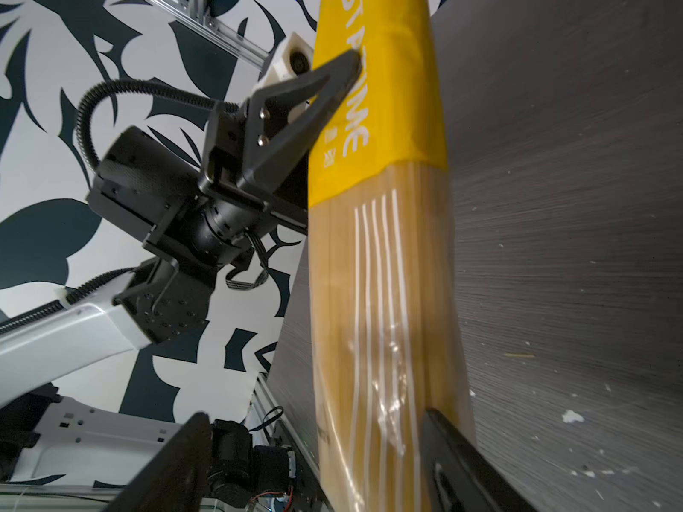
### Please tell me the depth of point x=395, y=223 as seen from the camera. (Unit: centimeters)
From where the picture was taken, point x=395, y=223 is about 11 centimeters away.

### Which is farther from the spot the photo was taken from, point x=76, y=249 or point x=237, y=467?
Ranking point x=76, y=249 and point x=237, y=467 by depth, the farther comes out as point x=76, y=249.

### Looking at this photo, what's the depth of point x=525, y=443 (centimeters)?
The camera is separated from point x=525, y=443 by 21 centimeters.

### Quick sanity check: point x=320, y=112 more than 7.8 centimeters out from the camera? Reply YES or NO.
YES.

